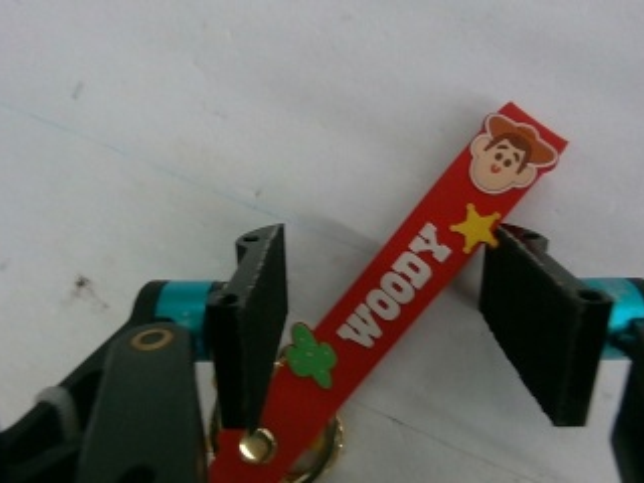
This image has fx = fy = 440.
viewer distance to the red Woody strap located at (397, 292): 101 millimetres
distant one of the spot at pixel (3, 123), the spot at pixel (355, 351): the spot at pixel (3, 123)
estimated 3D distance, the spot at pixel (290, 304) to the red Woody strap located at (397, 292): 29 millimetres
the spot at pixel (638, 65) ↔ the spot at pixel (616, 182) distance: 29 millimetres
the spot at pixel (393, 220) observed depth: 109 millimetres
